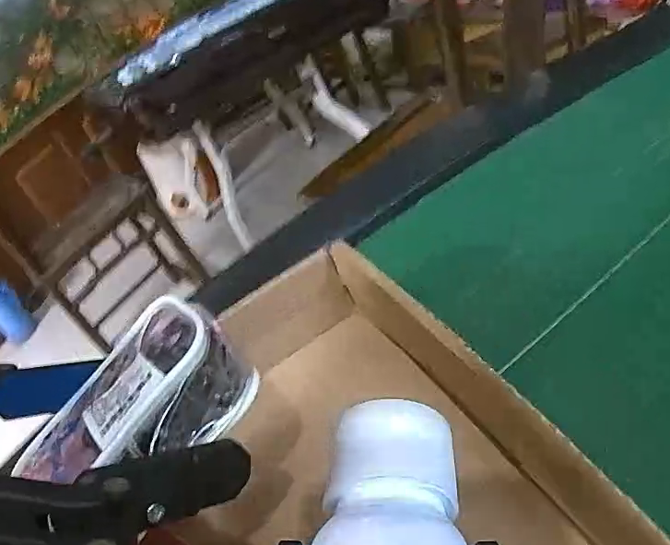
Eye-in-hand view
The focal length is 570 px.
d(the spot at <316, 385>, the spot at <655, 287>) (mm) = 160
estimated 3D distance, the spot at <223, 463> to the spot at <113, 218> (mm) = 1586
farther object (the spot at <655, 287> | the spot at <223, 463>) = spot at <655, 287>
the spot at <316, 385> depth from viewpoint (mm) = 252
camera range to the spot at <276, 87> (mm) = 2207
